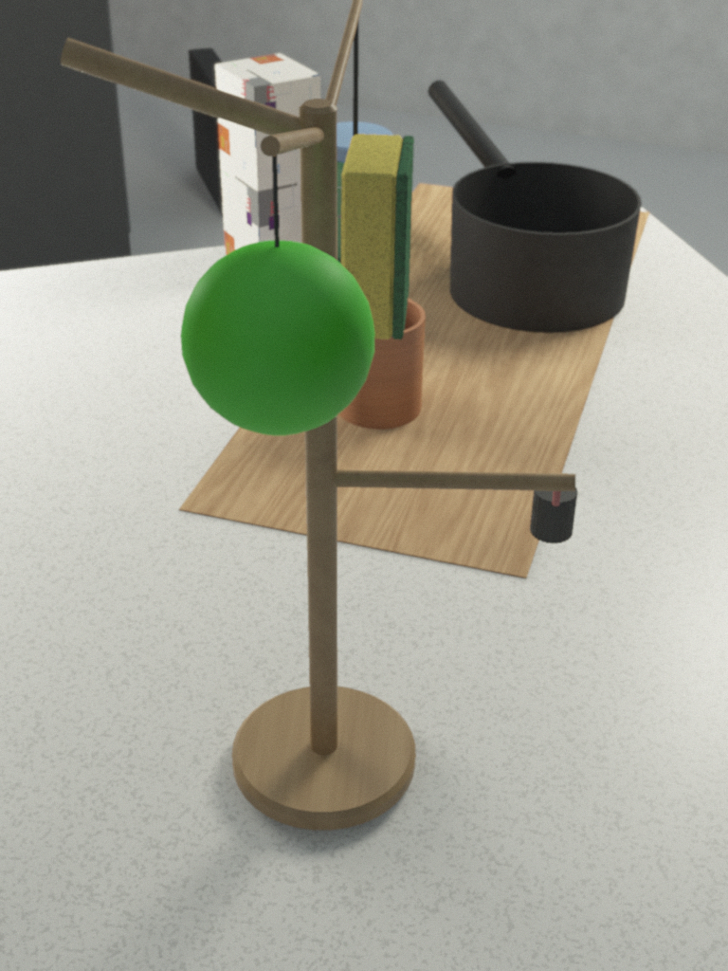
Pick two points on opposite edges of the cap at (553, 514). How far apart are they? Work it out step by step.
True span ≈ 2.1 cm
Opposite edges: (531, 512), (573, 516)
Span in pixels = sqrt((573 - 531)^2 + (516 - 512)^2) = 42 px
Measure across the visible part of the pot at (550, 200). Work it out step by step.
True span ≈ 17.4 cm
Opposite edges: (451, 211), (636, 191)
Span in pixels = sqrt((636 - 451)^2 + (211 - 191)^2) = 186 px
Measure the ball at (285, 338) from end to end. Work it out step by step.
True span ≈ 6.5 cm
Opposite edges: (180, 338), (373, 338)
Span in pixels = 373 - 180 = 193 px
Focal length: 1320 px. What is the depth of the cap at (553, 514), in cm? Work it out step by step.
Depth = focal length * true span / span in pixels = 1320 * 2.1 / 42 = 66.0 cm
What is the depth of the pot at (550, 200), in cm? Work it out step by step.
Depth = focal length * true span / span in pixels = 1320 * 17.4 / 186 = 123.5 cm
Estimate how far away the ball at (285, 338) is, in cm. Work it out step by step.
Depth = focal length * true span / span in pixels = 1320 * 6.5 / 193 = 44.5 cm
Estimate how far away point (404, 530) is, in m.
0.926
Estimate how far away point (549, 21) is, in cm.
356.2
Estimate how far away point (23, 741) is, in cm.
75.7
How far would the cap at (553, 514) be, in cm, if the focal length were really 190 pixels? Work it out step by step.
Depth = focal length * true span / span in pixels = 190 * 2.1 / 42 = 9.5 cm
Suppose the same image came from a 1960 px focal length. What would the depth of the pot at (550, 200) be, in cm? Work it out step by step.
Depth = focal length * true span / span in pixels = 1960 * 17.4 / 186 = 183.4 cm
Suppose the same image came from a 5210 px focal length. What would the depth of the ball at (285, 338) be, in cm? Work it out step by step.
Depth = focal length * true span / span in pixels = 5210 * 6.5 / 193 = 175.5 cm
